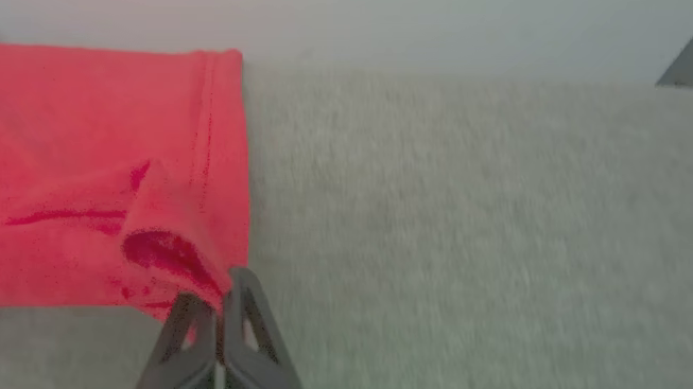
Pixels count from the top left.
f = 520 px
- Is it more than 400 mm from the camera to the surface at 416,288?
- No
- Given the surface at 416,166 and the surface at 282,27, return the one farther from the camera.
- The surface at 282,27
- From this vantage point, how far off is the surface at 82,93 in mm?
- 193 mm
